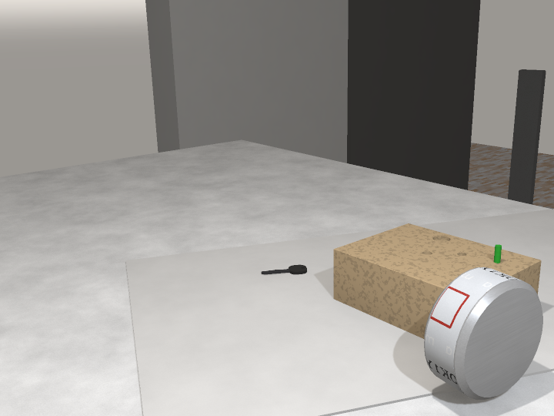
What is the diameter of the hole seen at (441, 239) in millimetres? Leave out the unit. 16
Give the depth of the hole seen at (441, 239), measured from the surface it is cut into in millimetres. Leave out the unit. 3
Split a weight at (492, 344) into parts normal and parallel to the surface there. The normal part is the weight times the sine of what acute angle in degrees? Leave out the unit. 0
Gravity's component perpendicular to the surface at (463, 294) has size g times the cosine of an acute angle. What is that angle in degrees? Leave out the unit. 34
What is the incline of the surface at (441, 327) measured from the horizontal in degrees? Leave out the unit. 70
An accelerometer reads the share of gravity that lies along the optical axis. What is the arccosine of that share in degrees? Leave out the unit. 73
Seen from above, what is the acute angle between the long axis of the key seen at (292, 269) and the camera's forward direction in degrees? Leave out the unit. 81
